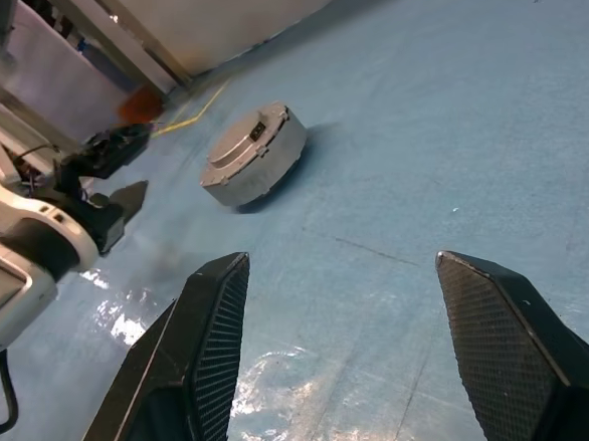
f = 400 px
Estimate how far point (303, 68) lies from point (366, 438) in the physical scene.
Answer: The 3D distance between point (366, 438) and point (303, 68) comes to 43.8 cm.
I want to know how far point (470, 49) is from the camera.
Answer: Point (470, 49) sits 29.4 cm from the camera.
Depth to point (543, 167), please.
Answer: Point (543, 167) has a depth from the camera of 18.7 cm.
